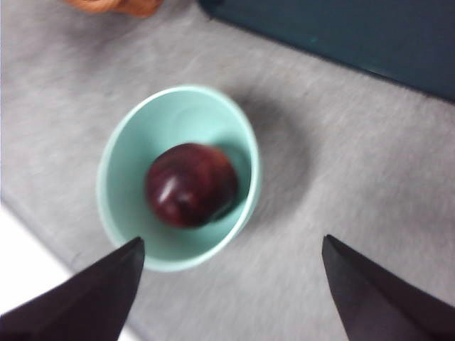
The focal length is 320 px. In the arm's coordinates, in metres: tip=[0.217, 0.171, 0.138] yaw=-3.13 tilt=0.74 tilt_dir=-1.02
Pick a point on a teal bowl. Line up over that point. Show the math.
Teal bowl: pixel (182, 114)
Where the gripper would land: (303, 249)
Error right in the picture: about -0.082 m
Error up in the picture: about 0.101 m
Picture right, in the arm's axes = (cos(yaw), sin(yaw)) = (cos(-3.13), sin(-3.13)) = (-1.000, -0.012)
Picture up, in the arm's axes = (-sin(yaw), cos(yaw)) = (0.012, -1.000)
Move = error right * picture right + error up * picture up = -0.082 * (-1.000, -0.012) + 0.101 * (0.012, -1.000) = (0.083, -0.100) m
Target = tip + move = (0.217, 0.171) + (0.083, -0.100) = (0.300, 0.071) m
Distance to move = sqrt(0.083^2 + (-0.100)^2) = 0.130 m
Already lined up (within 0.02 m)? 0.130 >= 0.02, so no
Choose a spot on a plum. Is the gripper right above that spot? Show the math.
Plum: pixel (192, 184)
Where the gripper would land: (303, 249)
Error right in the picture: about -0.057 m
Error up in the picture: about 0.040 m
Picture right, in the arm's axes = (cos(yaw), sin(yaw)) = (cos(-3.13), sin(-3.13)) = (-1.000, -0.012)
Picture up, in the arm's axes = (-sin(yaw), cos(yaw)) = (0.012, -1.000)
Move = error right * picture right + error up * picture up = -0.057 * (-1.000, -0.012) + 0.040 * (0.012, -1.000) = (0.057, -0.039) m
Target = tip + move = (0.217, 0.171) + (0.057, -0.039) = (0.274, 0.132) m
Distance to move = sqrt(0.057^2 + (-0.039)^2) = 0.069 m
Lined up (within 0.02 m)? 0.069 >= 0.02, so no
